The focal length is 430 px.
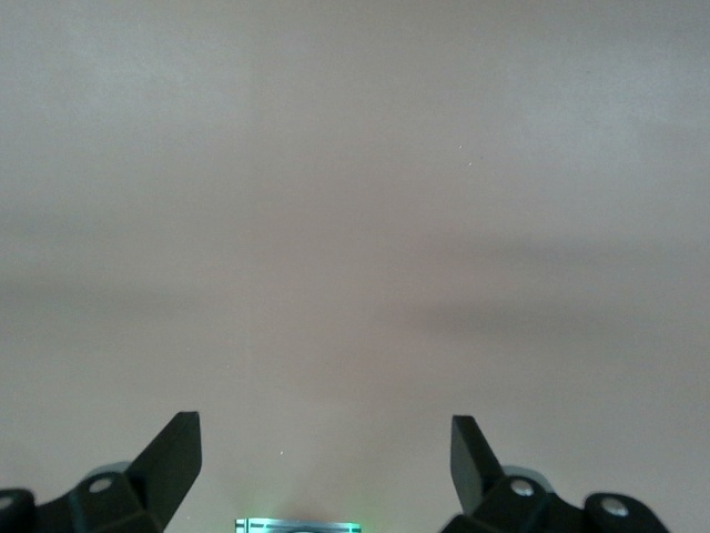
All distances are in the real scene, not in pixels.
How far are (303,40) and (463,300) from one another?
0.360 metres

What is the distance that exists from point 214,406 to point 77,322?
0.691ft

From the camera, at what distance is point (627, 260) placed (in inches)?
21.29

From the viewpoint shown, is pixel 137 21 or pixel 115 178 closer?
pixel 137 21

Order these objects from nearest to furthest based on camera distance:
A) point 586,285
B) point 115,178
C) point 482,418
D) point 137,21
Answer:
point 137,21, point 115,178, point 586,285, point 482,418

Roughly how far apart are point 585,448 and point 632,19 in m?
0.556

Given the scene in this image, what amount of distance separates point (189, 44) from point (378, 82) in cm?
21.1

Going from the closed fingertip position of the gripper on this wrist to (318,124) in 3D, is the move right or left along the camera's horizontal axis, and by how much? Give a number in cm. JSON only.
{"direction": "left", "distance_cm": 3.4}

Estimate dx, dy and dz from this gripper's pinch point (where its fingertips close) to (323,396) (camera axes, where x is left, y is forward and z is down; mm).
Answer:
(37, 428, 118)

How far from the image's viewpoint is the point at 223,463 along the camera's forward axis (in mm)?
623

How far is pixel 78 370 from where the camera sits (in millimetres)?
575

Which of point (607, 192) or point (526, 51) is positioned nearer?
point (526, 51)

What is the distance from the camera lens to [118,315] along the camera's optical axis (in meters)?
0.553

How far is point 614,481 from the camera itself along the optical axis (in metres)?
0.636

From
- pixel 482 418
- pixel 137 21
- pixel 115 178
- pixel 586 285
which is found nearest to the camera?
pixel 137 21

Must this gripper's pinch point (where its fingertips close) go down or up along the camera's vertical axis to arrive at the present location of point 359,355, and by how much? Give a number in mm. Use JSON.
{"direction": "down", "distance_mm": 57}

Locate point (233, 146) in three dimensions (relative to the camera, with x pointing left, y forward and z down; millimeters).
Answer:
(144, 496, -141)

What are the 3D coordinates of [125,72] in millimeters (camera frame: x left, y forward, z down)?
(257, 471, -217)

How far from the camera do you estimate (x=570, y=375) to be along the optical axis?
586 mm

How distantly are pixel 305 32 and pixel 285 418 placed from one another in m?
0.488

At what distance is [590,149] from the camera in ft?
1.649

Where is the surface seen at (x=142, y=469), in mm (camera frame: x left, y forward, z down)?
(58, 115, 54)

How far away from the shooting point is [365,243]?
0.531 m

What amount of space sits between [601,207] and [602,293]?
0.114 m

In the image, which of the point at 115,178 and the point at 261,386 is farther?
the point at 261,386

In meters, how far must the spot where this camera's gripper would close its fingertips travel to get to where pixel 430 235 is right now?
0.392

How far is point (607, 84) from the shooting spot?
48.3 centimetres
